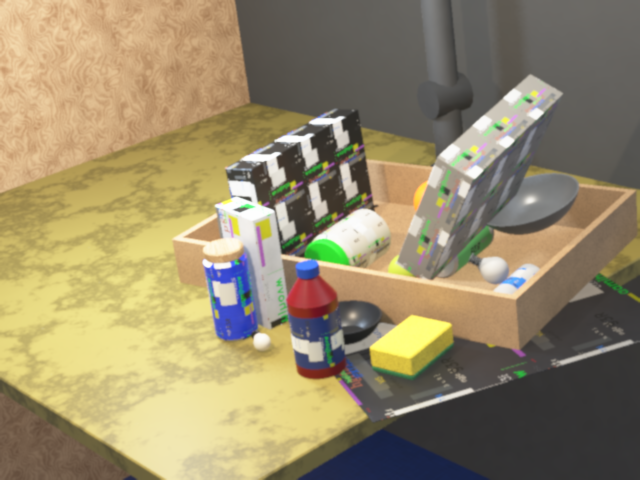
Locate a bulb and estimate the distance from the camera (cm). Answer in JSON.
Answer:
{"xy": [491, 268], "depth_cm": 178.0}

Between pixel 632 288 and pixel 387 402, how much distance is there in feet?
2.60

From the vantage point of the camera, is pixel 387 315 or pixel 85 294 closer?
pixel 387 315

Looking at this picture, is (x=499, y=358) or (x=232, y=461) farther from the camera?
(x=499, y=358)

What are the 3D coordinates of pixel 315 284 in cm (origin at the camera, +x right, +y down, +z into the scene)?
(-0.6, 5.8, 165.2)

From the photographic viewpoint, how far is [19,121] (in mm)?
2544

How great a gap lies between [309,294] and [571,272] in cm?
39.6

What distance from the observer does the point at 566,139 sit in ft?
7.33

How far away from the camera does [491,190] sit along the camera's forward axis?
70.75 inches

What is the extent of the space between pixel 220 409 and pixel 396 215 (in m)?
0.64

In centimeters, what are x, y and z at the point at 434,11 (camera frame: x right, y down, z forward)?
(19.2, -38.2, 213.6)

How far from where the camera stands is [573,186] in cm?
193.4

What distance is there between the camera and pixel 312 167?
2.01 meters

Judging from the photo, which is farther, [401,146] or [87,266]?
[401,146]

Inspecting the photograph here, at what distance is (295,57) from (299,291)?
1.17 metres

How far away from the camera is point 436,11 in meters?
2.13

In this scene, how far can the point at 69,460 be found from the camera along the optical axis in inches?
110.38

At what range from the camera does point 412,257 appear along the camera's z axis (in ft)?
5.85

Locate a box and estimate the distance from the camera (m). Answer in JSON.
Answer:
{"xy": [259, 256], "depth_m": 1.792}
